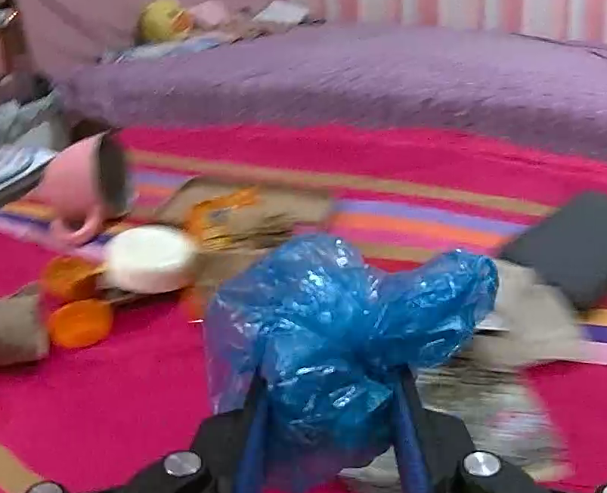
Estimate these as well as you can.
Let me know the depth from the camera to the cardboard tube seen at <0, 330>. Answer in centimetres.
23.2 cm
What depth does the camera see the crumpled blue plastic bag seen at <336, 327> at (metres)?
0.110 m
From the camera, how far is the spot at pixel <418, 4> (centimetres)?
259.0 cm
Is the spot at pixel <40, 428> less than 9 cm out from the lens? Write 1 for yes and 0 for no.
0
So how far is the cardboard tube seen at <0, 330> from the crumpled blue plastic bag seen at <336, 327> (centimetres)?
22.7 cm
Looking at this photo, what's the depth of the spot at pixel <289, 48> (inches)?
62.9 in
